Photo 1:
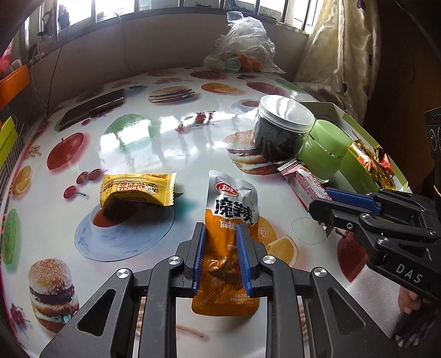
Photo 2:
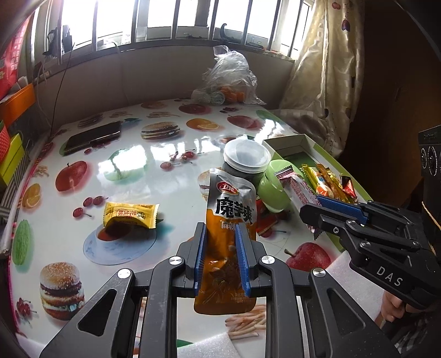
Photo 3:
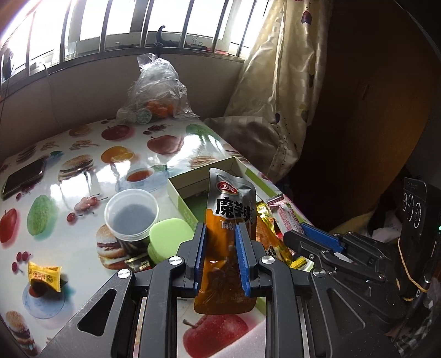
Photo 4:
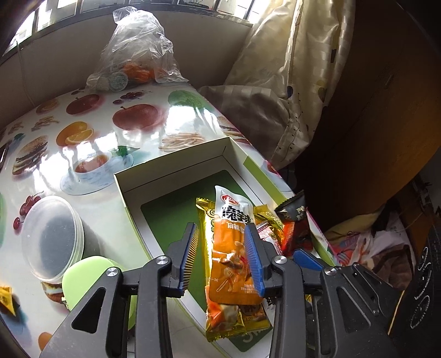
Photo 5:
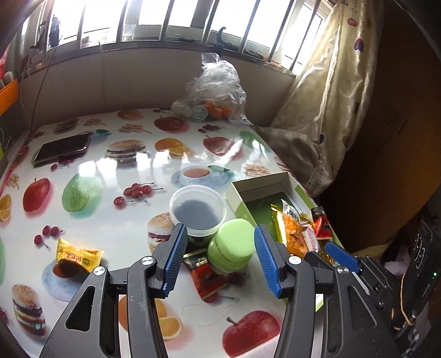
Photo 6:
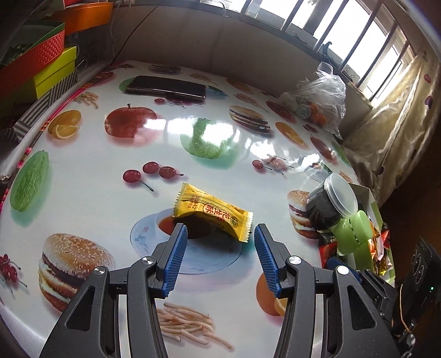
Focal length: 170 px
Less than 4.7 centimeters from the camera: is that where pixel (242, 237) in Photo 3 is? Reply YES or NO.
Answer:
NO
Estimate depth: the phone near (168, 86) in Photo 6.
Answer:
28.9 centimeters, roughly.
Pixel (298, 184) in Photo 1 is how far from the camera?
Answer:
13.3 centimeters.
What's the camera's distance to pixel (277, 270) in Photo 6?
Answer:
Roughly 7.1 centimeters.
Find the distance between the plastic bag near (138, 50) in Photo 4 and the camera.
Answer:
Somewhere near 23.0 centimeters.
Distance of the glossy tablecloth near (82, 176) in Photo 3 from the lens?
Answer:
Roughly 25.8 centimeters.
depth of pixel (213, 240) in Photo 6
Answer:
The camera is 16.3 centimeters from pixel (213, 240) in Photo 6.
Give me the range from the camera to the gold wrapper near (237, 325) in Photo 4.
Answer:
Roughly 10.0 centimeters.
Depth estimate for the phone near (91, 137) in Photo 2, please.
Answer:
Depth: 31.3 centimeters.
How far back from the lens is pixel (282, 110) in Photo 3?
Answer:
56.7 centimeters from the camera.
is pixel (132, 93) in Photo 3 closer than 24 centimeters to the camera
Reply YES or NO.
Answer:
NO
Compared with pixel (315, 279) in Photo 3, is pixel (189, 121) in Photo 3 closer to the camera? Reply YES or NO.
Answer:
NO
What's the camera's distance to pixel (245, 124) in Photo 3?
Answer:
Close to 62.8 centimeters.
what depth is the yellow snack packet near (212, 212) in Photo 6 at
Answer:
I'd say 15.8 centimeters.
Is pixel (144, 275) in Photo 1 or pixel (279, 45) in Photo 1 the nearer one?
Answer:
Should be pixel (144, 275) in Photo 1.
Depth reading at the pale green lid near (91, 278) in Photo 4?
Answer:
Roughly 6.8 centimeters.
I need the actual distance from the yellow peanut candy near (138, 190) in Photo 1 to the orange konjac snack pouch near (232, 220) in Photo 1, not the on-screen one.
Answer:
roughly 8.4 centimeters
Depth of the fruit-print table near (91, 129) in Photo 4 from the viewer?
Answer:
Roughly 20.8 centimeters from the viewpoint.
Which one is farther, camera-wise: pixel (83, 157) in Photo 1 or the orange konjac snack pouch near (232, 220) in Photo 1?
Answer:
The farther one is pixel (83, 157) in Photo 1.
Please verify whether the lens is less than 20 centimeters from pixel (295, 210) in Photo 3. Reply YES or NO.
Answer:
NO
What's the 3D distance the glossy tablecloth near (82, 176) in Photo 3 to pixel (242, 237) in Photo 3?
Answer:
Roughly 33.0 centimeters in a straight line.
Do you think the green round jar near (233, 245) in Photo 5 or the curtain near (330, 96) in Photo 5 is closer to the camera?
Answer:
Looks like the green round jar.
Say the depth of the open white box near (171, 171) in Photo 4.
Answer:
The camera is 19.1 centimeters from the open white box near (171, 171) in Photo 4.
